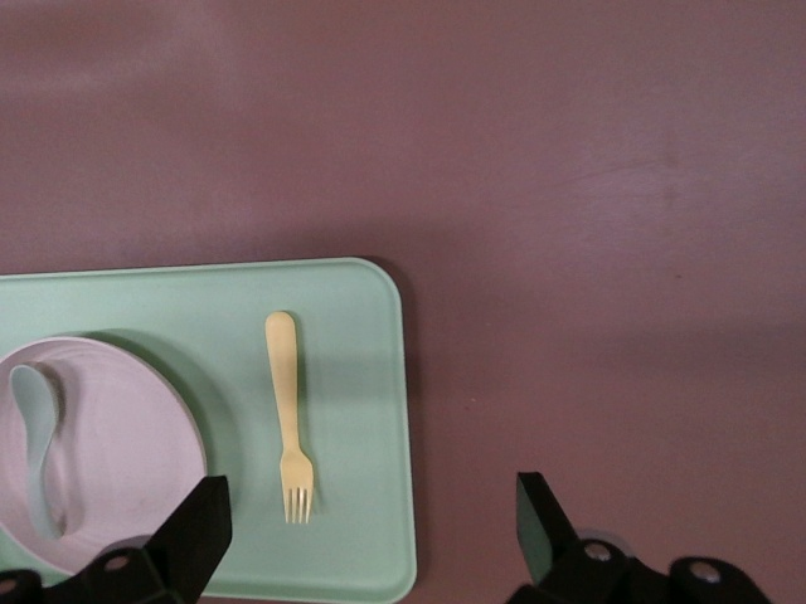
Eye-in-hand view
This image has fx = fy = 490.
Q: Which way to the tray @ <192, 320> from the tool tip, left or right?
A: Left.
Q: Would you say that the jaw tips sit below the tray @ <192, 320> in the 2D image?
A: Yes.
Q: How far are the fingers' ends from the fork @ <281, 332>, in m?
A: About 0.207 metres.
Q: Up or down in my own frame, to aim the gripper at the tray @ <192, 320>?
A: Up.
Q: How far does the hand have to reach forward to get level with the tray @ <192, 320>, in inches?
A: About 8.0 inches.
